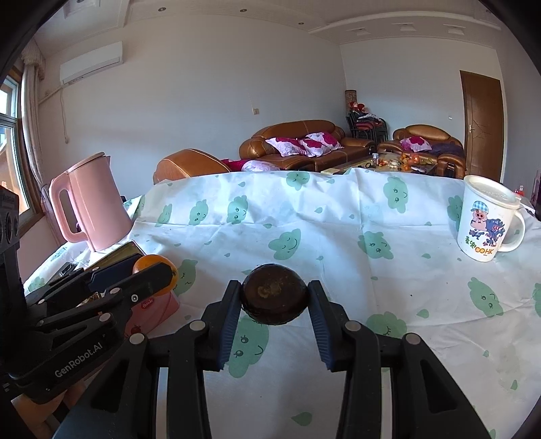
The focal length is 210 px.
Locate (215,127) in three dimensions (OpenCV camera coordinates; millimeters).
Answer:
(-748, -1356, 2363)

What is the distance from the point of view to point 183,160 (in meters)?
1.298

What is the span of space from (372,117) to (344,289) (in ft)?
13.862

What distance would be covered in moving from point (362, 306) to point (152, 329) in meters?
0.215

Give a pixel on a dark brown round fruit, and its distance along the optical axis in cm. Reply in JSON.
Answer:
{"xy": [274, 303], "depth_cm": 10.0}

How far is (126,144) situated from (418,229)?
258.6 centimetres

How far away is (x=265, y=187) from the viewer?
37.6 cm

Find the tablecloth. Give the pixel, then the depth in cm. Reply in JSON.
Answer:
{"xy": [337, 236], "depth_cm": 27.5}

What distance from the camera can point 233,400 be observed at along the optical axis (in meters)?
0.117

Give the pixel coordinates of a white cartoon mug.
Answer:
(485, 219)

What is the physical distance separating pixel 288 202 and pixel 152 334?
0.289 metres

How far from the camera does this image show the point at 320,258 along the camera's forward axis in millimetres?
247

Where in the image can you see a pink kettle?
(89, 206)

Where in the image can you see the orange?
(151, 259)

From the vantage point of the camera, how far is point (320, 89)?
318.4 cm

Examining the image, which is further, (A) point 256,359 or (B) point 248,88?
(B) point 248,88

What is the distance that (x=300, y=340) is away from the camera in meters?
0.160

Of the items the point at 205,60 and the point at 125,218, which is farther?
the point at 205,60

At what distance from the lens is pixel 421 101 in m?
2.525

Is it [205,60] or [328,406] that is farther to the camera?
[205,60]

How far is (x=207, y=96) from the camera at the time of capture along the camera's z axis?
6.991ft

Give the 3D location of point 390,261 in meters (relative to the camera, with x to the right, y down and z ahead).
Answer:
(0.141, 0.035, 0.220)
